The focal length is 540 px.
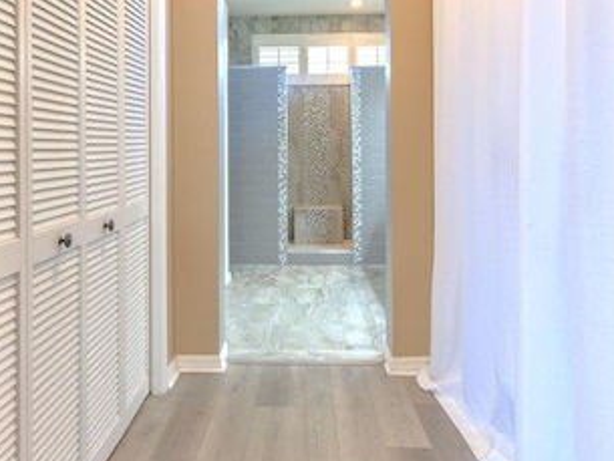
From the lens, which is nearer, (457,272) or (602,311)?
(602,311)

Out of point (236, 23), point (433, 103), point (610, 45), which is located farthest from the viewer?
point (236, 23)

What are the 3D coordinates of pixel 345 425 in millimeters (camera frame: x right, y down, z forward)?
(148, 782, 2325)

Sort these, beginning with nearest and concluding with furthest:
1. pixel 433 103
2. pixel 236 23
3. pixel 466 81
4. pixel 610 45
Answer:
pixel 610 45 < pixel 466 81 < pixel 433 103 < pixel 236 23

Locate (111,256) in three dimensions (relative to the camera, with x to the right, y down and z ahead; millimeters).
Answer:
(-745, 89, 2023)

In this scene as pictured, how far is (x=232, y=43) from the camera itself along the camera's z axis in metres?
6.11

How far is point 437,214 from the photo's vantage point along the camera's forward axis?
2.55 meters

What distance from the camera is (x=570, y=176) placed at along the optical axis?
4.64 ft

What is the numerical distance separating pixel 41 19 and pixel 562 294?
165 centimetres

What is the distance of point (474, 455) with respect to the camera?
211 cm

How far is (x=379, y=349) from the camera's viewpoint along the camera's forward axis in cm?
321

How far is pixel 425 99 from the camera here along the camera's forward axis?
267 cm

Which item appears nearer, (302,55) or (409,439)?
(409,439)

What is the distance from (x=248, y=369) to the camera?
2898mm

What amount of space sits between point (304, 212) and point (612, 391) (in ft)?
14.8

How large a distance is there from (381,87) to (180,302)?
11.2ft

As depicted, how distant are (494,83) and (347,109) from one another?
3.90 metres

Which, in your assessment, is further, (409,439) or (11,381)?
(409,439)

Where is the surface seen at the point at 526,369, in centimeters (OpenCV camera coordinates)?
(62, 38, 164)

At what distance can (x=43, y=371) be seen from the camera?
1483mm

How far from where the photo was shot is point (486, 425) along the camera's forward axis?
2.18m

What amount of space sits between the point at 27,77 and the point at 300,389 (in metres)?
1.89

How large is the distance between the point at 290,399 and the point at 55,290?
1.33m
